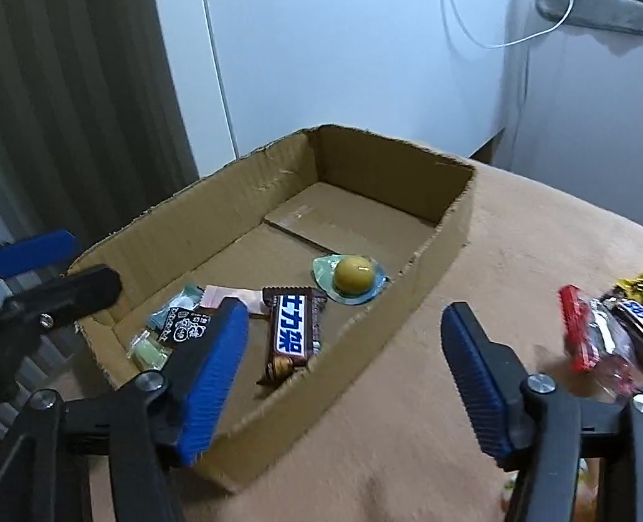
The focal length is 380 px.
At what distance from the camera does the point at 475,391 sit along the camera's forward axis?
0.276 ft

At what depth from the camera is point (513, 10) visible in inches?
21.02

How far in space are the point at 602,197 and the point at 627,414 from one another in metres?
0.761

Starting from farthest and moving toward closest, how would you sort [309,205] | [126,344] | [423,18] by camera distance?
[423,18] > [309,205] > [126,344]

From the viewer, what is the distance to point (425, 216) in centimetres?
30.6

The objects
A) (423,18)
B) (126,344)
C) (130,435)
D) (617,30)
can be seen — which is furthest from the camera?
(617,30)

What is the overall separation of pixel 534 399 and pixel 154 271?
26.3 centimetres

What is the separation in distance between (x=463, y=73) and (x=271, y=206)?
0.388 meters

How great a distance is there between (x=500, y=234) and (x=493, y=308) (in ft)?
0.261

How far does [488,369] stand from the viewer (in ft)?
0.269

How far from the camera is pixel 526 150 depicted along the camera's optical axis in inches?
27.91

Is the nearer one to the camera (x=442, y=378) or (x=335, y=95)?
(x=442, y=378)

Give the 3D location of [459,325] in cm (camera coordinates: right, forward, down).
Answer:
(3.7, 9.9, 1.8)

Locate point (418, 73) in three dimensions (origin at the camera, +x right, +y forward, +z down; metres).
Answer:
(0.121, 0.430, -0.234)

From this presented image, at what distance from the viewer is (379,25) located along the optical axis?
34.6 cm

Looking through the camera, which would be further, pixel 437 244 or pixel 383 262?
pixel 383 262

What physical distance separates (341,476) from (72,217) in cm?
34.9

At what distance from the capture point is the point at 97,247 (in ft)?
0.754

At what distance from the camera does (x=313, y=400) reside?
0.575 ft

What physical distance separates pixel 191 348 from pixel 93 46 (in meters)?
0.332

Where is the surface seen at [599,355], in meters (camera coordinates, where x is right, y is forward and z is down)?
(0.135, 0.150, 0.052)

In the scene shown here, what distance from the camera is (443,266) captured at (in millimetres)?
252

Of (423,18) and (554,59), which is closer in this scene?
(423,18)
